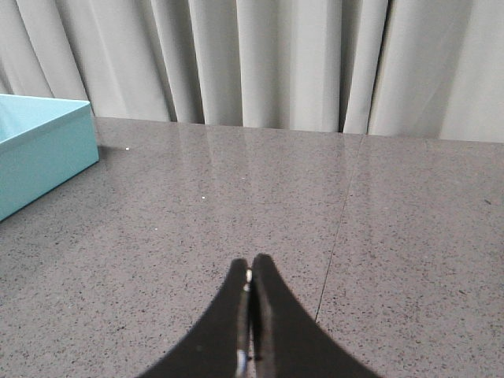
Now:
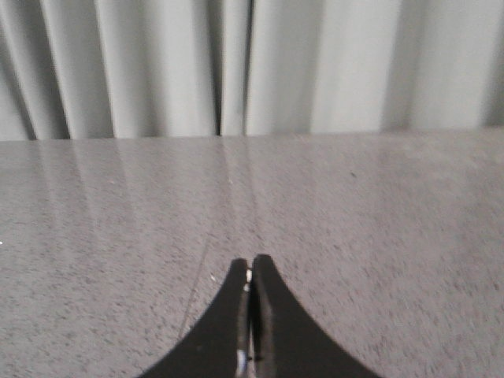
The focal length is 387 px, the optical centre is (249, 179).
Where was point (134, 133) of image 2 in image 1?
[260, 124]
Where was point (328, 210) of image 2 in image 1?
[454, 242]
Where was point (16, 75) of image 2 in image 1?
[163, 65]
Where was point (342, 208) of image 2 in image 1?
[469, 241]
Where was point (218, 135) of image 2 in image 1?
[341, 132]
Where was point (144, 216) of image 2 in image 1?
[270, 220]
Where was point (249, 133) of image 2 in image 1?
[373, 133]
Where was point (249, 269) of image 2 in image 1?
on the gripper
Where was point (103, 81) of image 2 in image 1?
[236, 73]
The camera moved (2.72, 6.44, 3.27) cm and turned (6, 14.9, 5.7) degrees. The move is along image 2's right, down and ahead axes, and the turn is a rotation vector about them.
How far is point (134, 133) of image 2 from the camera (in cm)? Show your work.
In image 1: (260, 124)
Lens distortion: small
With the camera's turn undone = (260, 124) rotated by (-6, -14.9, -5.7) degrees = (155, 168)
Parallax in y = 168 - 133 = 35 px
Pixels from centre = 168 - 179 = -11 px
Depth = (focal length × move down - pixels from centre × move ahead) / parallax = (387 × 6.44 - (-11) × 3.27) / 35 = (2492.28 - (-35.97)) / 35 = 2528.25 / 35 = 72.2 cm
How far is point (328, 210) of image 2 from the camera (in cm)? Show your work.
In image 1: (454, 242)
Lens distortion: small
With the camera's turn undone = (454, 242) rotated by (-6, -14.9, -5.7) degrees = (348, 262)
Parallax in y = 262 - 210 = 52 px
Pixels from centre = 262 - 179 = 83 px
Depth = (focal length × move down - pixels from centre × move ahead) / parallax = (387 × 6.44 - 83 × 3.27) / 52 = (2492.28 - 271.41) / 52 = 2220.87 / 52 = 42.7 cm
